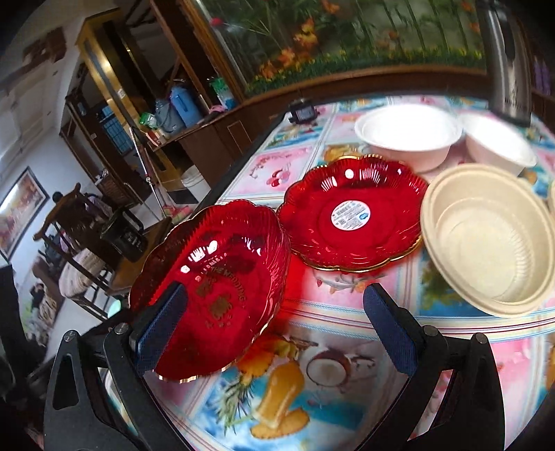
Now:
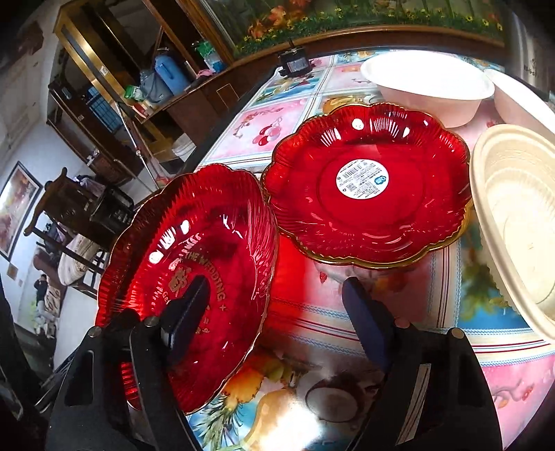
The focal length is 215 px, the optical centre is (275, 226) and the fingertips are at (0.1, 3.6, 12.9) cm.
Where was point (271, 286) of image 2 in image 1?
[283, 290]
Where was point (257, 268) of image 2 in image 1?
[271, 278]
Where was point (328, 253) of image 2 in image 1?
[323, 264]
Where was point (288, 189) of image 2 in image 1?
[295, 222]
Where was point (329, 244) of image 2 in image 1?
[325, 260]
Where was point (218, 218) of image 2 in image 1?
[240, 241]
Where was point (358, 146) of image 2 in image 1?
[349, 190]
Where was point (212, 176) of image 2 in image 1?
[238, 209]
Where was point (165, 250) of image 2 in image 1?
[192, 265]
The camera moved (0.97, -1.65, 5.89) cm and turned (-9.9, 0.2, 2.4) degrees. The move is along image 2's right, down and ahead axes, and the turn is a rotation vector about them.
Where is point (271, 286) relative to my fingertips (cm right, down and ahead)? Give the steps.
In image 1: (283, 290)
Lens distortion: small
Without the rotation = (283, 290) rotated by (9.9, -0.2, -2.4) degrees = (284, 251)
Shift in y = 251 − 286 = -35 px
Pixels from centre = 251 − 226 = 25 px
Depth = (focal length × move down − pixels from centre × move ahead) ÷ shift = (215 × (-1.65) − 25 × 5.89) ÷ (-35) = (-354.75 − 147.25) ÷ (-35) = -502 ÷ (-35) = 14.3 cm
Right of the camera = (x − centre x) × depth ÷ focal length = (271 − 275) × 14.3 ÷ 215 = -0.3 cm
Down from the camera = (y − centre y) × depth ÷ focal length = (286 − 226) × 14.3 ÷ 215 = 4.0 cm
From the fingertips = (right, down, depth) − fingertips = (-0.3, 4.0, 14.3) − (0.1, 3.6, 12.9) = (-0.4, 0.4, 1.4) cm
If I closed now, would that point be between the fingertips? maybe
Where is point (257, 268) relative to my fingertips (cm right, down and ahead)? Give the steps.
In image 1: (271, 278)
Lens distortion: small
Without the rotation = (271, 278) rotated by (9.9, -0.2, -2.4) degrees = (272, 240)
Shift in y = 240 − 268 = -28 px
Pixels from centre = 240 − 226 = 14 px
Depth = (focal length × move down − pixels from centre × move ahead) ÷ shift = (215 × (-1.65) − 14 × 5.89) ÷ (-28) = (-354.75 − 82.46) ÷ (-28) = -437.21 ÷ (-28) = 15.6 cm
Right of the camera = (x − centre x) × depth ÷ focal length = (257 − 275) × 15.6 ÷ 215 = -1.3 cm
Down from the camera = (y − centre y) × depth ÷ focal length = (268 − 226) × 15.6 ÷ 215 = 3.0 cm
From the fingertips = (right, down, depth) − fingertips = (-1.3, 3.0, 15.6) − (0.1, 3.6, 12.9) = (-1.4, -0.6, 2.7) cm
If I closed now, would that point be between the fingertips? no
